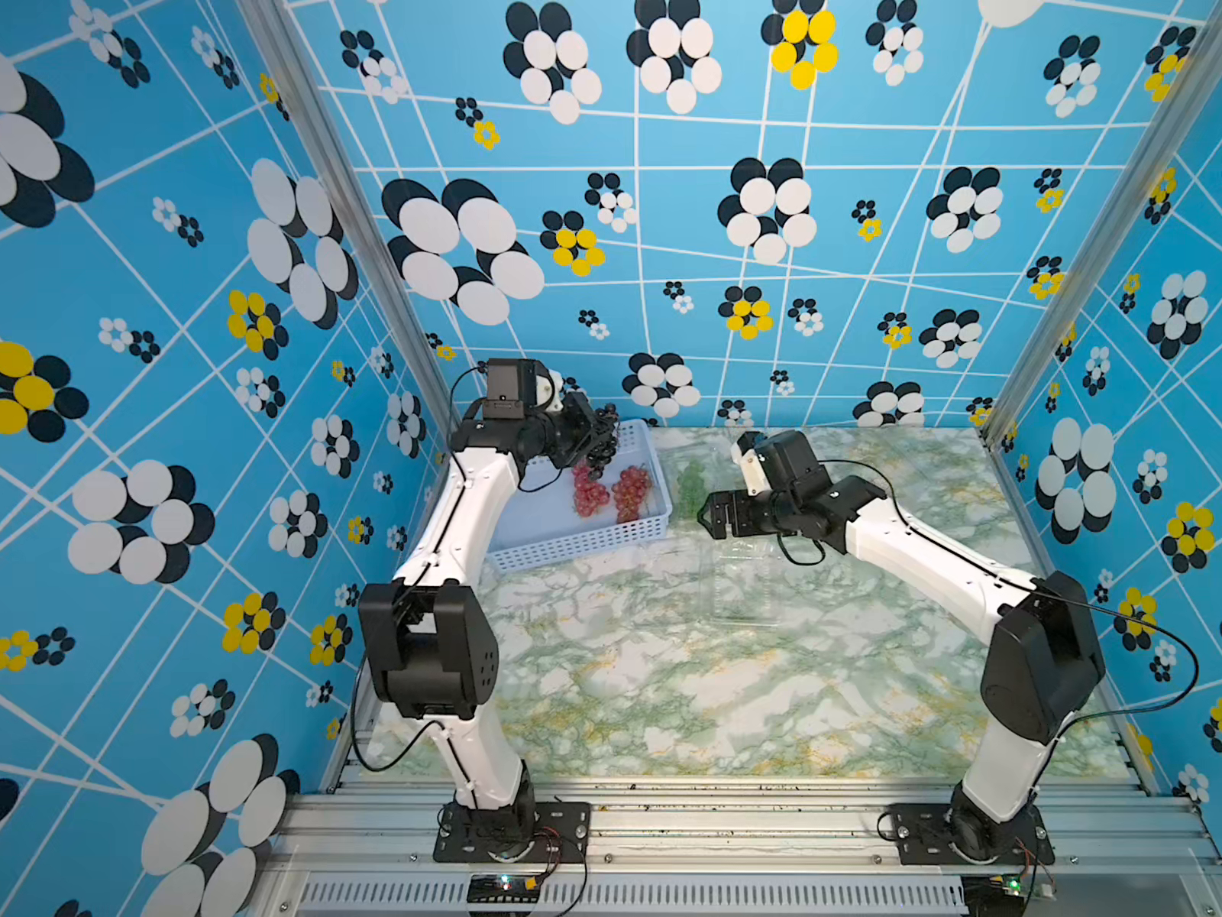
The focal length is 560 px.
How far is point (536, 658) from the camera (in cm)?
91.5
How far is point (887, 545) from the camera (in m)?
0.57
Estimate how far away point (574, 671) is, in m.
0.90
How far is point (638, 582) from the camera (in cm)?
100.1
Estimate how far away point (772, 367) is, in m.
1.16
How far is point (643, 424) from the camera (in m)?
1.14
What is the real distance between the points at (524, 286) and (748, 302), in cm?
40.6
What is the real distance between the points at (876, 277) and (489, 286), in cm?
68.7
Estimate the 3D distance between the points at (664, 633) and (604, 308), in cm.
59.9
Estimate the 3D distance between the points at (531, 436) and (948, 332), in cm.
83.2
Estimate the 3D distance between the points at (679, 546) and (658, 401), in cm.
34.1
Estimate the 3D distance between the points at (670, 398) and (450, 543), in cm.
75.3
